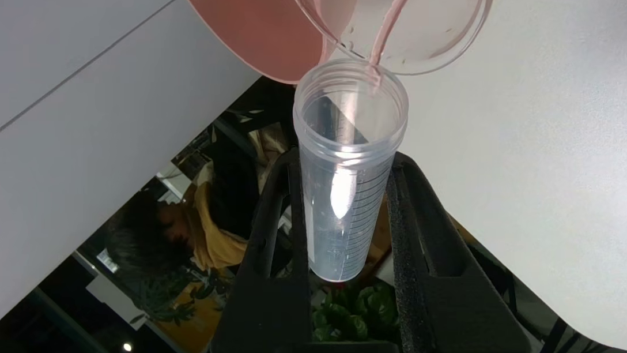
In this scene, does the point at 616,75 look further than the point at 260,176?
No

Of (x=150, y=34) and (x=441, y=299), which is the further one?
(x=150, y=34)

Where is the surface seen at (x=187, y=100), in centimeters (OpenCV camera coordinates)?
(-21.6, -13.1, 63.5)

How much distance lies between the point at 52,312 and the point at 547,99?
3.50m

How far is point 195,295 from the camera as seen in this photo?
10.346 ft

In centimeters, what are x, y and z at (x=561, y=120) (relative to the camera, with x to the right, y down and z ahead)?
(15.5, -3.5, 23.0)

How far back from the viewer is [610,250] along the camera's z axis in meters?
0.28

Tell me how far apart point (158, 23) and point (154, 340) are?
3.21m

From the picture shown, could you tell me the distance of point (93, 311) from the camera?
289.9 centimetres

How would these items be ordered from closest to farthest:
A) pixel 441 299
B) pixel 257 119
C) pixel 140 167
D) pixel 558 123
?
1. pixel 441 299
2. pixel 558 123
3. pixel 140 167
4. pixel 257 119

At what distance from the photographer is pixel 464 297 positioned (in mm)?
73

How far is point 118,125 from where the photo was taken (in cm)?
51.3

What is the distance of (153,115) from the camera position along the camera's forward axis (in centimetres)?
57.6

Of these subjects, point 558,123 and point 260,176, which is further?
point 260,176

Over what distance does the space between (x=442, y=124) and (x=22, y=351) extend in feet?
11.29

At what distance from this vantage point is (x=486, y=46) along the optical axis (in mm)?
230

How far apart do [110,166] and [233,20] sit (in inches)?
15.82

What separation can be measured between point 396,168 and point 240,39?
0.717 feet

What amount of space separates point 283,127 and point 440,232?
3.726ft

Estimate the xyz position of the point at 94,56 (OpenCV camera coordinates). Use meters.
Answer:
(-0.226, -0.123, 0.380)

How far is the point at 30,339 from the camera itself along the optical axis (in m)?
2.68

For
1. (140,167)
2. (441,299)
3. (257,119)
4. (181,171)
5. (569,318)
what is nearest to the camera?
(441,299)

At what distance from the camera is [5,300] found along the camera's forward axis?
61.2 cm
